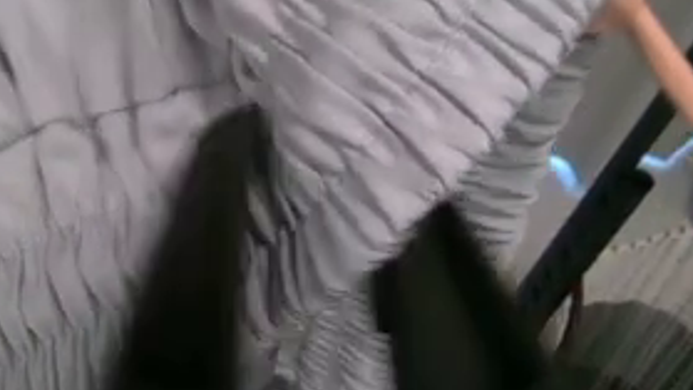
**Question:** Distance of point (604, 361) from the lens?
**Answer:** 52.1 inches

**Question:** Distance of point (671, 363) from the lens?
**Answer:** 49.5 inches

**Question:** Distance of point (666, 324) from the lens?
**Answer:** 48.9 inches

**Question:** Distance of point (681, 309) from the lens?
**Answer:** 47.9 inches

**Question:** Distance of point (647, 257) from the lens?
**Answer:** 45.1 inches

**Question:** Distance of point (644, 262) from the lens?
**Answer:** 45.5 inches

